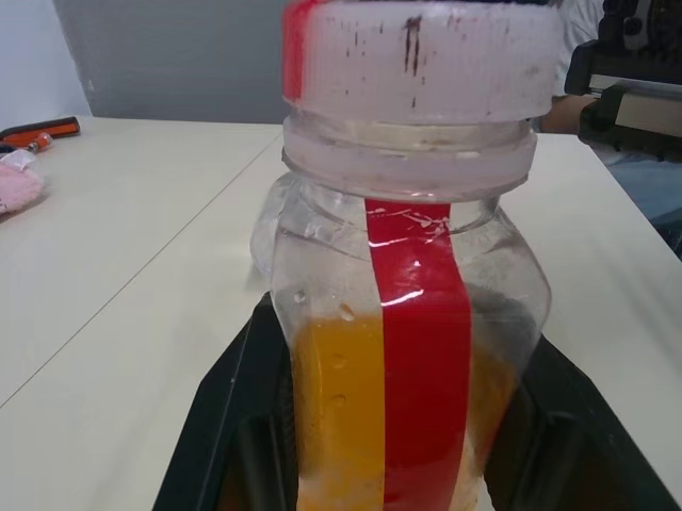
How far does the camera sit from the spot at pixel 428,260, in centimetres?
6.0 centimetres

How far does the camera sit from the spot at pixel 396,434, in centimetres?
6.2 centimetres

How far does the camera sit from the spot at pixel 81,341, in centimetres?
25.3 centimetres

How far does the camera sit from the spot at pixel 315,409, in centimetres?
6.3 centimetres

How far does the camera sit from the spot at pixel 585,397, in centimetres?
6.3 centimetres

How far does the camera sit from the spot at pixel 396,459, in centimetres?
6.4 centimetres

